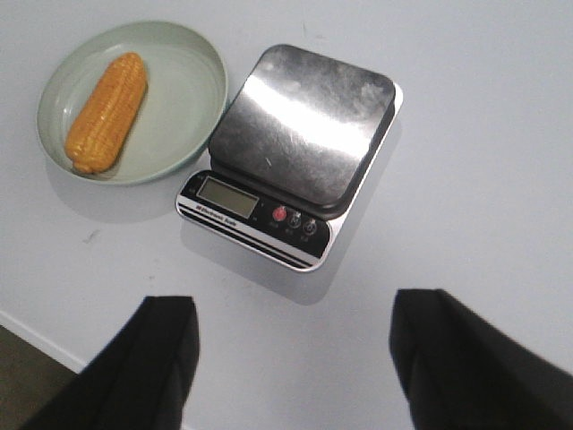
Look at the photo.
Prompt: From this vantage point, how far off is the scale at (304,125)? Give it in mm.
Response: Looks like 395 millimetres.

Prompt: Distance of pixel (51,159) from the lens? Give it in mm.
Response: The depth is 423 millimetres.

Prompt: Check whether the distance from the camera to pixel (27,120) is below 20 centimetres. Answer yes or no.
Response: no

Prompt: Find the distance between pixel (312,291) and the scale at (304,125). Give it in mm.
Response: Just about 146 millimetres.

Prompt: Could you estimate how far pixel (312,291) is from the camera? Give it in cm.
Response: That's 37 centimetres.

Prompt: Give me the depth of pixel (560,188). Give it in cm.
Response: Around 39 centimetres.

